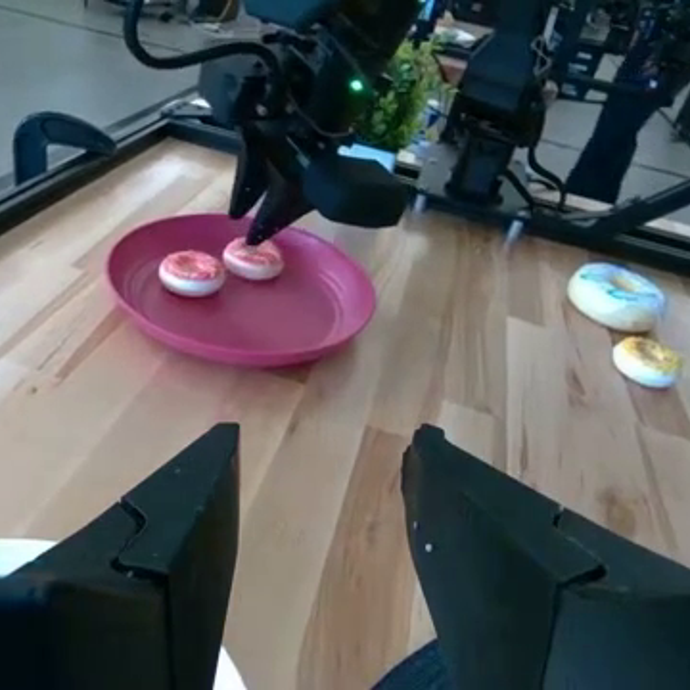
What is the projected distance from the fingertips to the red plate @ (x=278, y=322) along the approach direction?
34.0 cm

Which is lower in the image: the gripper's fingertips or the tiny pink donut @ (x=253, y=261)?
the gripper's fingertips

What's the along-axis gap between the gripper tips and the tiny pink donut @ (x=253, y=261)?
39.5 cm

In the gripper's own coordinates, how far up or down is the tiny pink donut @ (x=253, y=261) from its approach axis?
4.7 cm down

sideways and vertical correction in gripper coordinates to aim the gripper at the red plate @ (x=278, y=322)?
1.0 cm left, 8.1 cm down

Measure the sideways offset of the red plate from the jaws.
1.0 cm left

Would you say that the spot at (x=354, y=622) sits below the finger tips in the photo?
yes

